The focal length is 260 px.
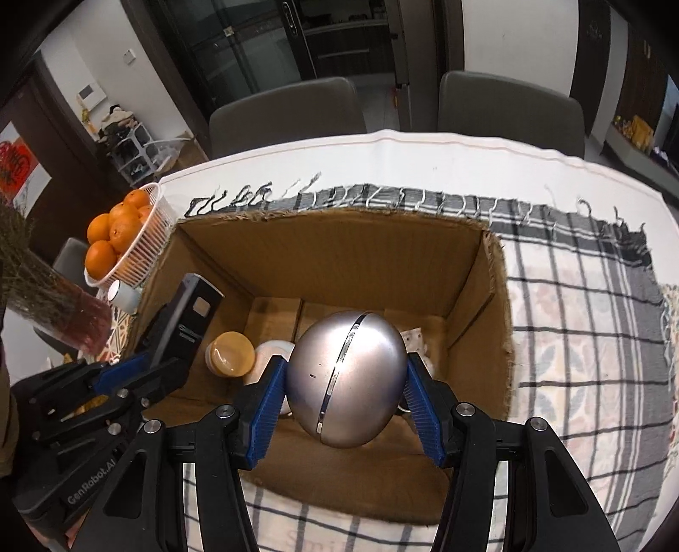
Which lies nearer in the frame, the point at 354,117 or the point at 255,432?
the point at 255,432

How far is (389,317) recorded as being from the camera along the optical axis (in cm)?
25.4

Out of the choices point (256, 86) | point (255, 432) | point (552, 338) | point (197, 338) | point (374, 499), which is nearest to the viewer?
point (255, 432)

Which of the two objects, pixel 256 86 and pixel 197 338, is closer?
pixel 197 338

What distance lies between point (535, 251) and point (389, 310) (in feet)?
0.702

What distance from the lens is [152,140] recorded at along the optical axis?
118.7 cm

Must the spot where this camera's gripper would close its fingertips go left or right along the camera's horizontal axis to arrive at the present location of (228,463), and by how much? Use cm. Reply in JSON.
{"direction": "left", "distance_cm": 3.2}

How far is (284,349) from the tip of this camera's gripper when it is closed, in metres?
0.116

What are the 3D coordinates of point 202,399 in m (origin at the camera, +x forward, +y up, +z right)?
(0.217, -0.106, -0.140)

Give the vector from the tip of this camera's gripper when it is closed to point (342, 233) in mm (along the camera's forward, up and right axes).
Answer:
(31, 73, -2)

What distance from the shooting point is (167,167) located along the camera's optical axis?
1205mm

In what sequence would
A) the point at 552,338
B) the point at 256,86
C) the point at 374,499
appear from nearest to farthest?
the point at 374,499
the point at 552,338
the point at 256,86

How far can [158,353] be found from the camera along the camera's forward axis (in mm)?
124

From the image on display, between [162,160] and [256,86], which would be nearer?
[256,86]

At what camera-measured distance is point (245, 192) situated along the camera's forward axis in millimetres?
426

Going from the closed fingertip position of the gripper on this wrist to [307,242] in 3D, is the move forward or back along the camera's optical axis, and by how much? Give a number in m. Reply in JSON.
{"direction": "forward", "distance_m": 0.048}

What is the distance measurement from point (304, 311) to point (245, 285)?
0.073 metres

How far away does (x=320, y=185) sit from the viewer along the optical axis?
0.388 m

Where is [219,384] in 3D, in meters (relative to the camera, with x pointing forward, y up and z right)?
(0.245, -0.097, -0.132)

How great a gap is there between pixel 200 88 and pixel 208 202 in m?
1.363

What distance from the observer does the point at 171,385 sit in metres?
0.118

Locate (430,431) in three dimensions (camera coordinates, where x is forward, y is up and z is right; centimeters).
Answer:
(7.3, -4.5, 2.8)

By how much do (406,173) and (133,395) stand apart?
1.358 ft

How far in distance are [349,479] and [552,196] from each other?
45.8 cm

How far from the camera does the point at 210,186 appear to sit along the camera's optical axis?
470mm

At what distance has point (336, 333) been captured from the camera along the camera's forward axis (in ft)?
0.349

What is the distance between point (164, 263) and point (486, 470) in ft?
0.749
